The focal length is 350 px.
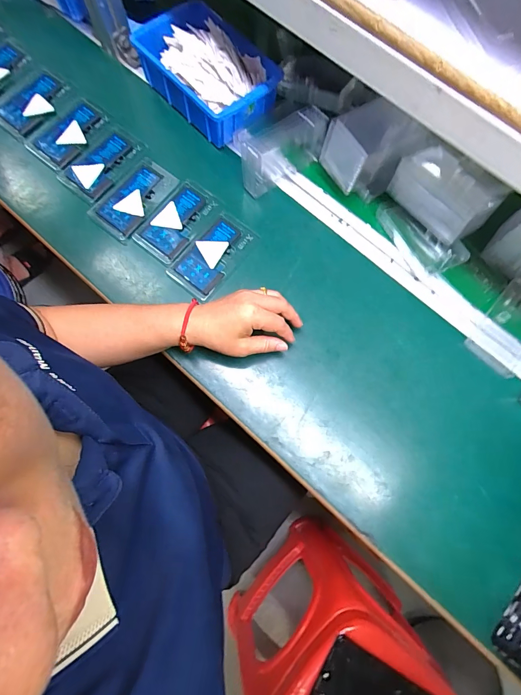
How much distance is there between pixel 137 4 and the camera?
0.654m

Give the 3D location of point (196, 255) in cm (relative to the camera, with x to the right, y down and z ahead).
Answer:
(-9.2, -13.2, 49.6)

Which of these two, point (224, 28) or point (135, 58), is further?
point (135, 58)

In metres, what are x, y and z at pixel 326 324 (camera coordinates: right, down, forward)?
(0.092, -0.032, 0.486)

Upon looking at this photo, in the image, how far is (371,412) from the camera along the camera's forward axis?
1.492ft

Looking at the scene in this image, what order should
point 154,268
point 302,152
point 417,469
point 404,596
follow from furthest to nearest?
point 404,596
point 302,152
point 154,268
point 417,469

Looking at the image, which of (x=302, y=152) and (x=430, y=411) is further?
(x=302, y=152)

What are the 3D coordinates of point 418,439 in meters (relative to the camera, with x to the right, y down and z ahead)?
(0.204, 0.118, 0.449)

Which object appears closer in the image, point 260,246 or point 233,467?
point 260,246

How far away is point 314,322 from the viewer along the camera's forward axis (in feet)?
1.597

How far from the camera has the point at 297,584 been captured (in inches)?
39.74

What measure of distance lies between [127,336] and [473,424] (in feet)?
1.501

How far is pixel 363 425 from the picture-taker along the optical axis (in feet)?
1.482

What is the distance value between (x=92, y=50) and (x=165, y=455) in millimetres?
703

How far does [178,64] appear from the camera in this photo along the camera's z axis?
0.498 meters

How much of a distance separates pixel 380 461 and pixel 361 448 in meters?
0.028

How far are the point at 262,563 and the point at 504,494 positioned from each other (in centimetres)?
79.0

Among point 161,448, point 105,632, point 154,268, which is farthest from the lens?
point 154,268

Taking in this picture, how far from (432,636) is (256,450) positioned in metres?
0.910

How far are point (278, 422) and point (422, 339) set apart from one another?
232mm

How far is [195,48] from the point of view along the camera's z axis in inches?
20.02

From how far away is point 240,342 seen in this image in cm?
40.9

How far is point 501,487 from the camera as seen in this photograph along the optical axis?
44.0cm
